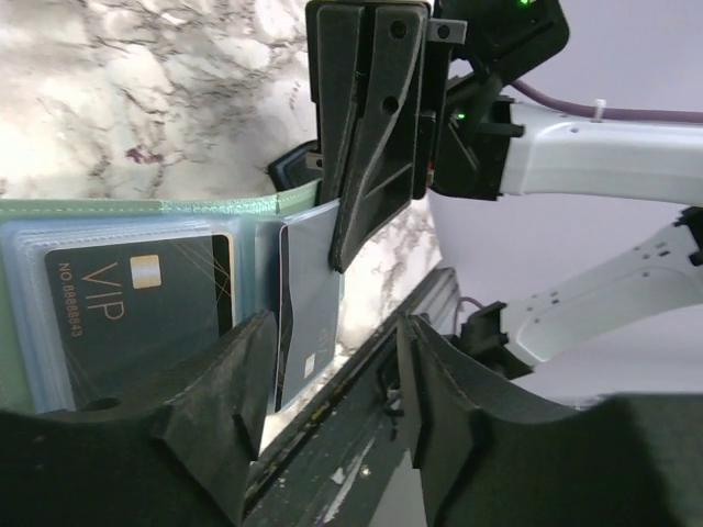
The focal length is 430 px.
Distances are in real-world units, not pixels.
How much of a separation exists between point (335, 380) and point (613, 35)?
63.6 centimetres

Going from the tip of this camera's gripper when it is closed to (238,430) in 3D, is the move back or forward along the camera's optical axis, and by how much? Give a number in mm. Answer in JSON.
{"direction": "back", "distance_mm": 49}

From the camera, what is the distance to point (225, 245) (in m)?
0.152

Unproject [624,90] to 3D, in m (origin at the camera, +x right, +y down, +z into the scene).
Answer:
(0.403, -0.267, 0.637)

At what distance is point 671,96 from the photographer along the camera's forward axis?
61.5cm

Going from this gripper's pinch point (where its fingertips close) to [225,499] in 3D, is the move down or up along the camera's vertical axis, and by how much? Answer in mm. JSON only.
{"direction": "down", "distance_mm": 30}

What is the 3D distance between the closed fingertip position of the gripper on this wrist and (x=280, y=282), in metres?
0.030

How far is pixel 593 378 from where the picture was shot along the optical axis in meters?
0.769

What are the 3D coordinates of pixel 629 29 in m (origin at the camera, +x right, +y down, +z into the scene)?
(0.396, -0.346, 0.613)

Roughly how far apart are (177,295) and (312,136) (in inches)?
12.52

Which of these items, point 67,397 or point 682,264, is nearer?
point 67,397

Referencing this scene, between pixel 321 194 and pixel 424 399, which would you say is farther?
pixel 321 194

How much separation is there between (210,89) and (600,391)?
31.45 inches

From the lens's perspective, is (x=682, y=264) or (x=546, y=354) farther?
(x=546, y=354)

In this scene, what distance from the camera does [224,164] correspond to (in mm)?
308

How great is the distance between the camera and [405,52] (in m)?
0.195

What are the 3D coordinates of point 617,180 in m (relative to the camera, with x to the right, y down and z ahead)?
(0.191, -0.064, 0.309)

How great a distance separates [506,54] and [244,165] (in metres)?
0.198

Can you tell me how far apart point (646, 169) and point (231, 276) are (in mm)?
298

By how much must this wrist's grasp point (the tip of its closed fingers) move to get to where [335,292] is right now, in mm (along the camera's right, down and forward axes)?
(-3, -7, 63)

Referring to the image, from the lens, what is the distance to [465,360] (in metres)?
0.098

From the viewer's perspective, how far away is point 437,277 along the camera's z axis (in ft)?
2.465

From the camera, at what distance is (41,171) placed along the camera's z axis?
0.197 metres

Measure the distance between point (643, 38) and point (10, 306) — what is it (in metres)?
0.785

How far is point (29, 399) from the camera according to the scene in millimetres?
123

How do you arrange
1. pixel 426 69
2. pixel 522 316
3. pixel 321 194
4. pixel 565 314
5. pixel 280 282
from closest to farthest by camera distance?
pixel 280 282 < pixel 321 194 < pixel 426 69 < pixel 565 314 < pixel 522 316

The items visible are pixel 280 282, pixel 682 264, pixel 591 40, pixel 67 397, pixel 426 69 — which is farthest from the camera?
pixel 591 40
